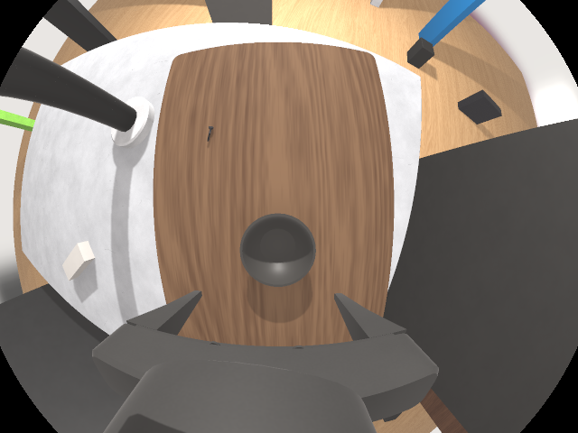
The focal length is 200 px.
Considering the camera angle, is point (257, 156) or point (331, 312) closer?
point (257, 156)

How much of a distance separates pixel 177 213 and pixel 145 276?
13.0cm

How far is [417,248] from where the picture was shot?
0.604 meters

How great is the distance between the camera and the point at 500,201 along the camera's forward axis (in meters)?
0.285

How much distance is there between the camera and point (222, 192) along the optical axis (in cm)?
25.6

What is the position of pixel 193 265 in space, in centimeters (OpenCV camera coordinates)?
(-14.0, 7.2, 26.0)

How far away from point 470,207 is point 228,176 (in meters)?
0.615

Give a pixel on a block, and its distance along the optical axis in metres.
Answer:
(78, 260), 0.216 metres

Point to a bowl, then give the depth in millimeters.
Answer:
(277, 250), 262 millimeters

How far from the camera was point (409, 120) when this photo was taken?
0.873 ft

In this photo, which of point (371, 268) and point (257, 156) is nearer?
point (257, 156)

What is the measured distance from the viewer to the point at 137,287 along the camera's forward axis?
0.258m

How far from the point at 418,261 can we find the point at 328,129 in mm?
588

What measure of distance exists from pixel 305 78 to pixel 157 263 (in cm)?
37.1

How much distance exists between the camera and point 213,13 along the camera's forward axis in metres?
0.723

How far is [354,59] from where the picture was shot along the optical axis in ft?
0.826

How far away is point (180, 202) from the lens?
0.830ft

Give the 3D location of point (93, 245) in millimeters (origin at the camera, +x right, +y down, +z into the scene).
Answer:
(-382, 57, 247)
